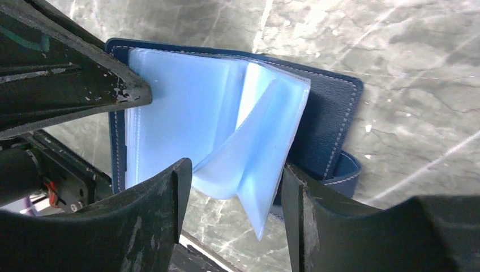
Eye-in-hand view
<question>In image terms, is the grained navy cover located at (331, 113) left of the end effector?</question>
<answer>Nope.</answer>
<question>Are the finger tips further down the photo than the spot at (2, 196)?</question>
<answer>Nope.</answer>
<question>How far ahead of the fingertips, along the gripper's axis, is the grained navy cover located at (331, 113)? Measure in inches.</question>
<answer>1</answer>
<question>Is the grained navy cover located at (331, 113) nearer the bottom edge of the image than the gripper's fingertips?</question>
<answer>Nope.</answer>
